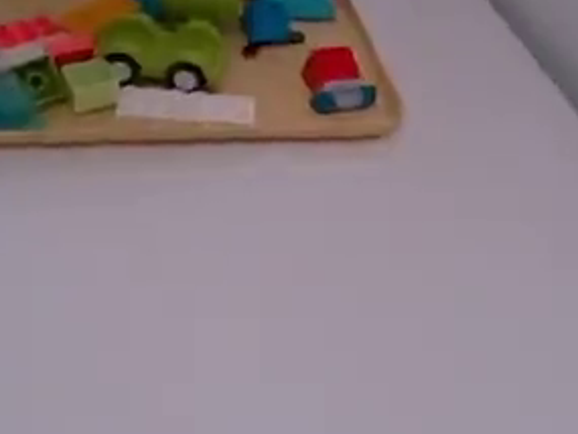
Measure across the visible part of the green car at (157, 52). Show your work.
Actual size: about 9.5 cm
Edges: (97, 48), (226, 58)
Size in the image = sqrt((226 - 97)^2 + (58 - 48)^2) = 129 px
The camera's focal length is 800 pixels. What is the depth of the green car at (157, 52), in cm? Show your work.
Distance = focal length * actual size / size in the image = 800 * 9.5 / 129 = 58.9 cm
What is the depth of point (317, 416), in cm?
38.8
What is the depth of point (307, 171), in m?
0.534
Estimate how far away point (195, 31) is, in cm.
60.8
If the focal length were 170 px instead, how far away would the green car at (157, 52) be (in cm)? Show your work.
Distance = focal length * actual size / size in the image = 170 * 9.5 / 129 = 12.5 cm
